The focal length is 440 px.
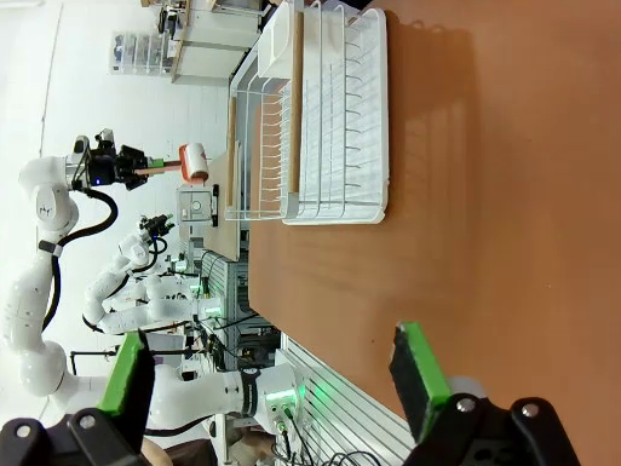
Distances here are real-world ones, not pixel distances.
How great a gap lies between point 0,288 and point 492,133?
335.7 centimetres

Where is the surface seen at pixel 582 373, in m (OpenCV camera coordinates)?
(0.228, 0.116, 0.304)

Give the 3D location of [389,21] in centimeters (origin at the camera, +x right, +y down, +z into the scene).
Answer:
(12.6, -32.8, 62.1)

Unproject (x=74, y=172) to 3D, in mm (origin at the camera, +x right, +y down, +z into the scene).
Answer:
(-525, -136, 875)

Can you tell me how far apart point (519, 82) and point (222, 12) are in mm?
2999

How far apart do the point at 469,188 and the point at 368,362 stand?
0.34 meters

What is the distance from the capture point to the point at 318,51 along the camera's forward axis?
0.73 m

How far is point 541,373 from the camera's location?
34.9 cm

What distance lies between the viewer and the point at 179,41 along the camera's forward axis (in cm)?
292.4

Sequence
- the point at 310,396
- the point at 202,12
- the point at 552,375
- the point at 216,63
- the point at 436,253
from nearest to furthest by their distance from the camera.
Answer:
1. the point at 552,375
2. the point at 436,253
3. the point at 310,396
4. the point at 202,12
5. the point at 216,63

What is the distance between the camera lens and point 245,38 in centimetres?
304.2

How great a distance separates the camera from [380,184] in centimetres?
63.8

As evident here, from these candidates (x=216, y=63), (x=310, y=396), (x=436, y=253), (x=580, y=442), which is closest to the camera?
(x=580, y=442)

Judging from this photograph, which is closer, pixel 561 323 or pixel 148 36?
pixel 561 323

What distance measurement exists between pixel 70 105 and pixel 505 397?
11.010 feet

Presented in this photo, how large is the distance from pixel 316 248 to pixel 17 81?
309.2 centimetres

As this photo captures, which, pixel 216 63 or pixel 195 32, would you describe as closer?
pixel 195 32

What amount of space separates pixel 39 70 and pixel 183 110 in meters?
1.22

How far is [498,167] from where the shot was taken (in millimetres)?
417

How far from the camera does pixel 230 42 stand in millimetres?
3058

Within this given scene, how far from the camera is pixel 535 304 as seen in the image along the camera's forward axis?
36.5 centimetres

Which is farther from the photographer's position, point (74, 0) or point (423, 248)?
point (74, 0)

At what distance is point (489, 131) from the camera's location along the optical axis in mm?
428
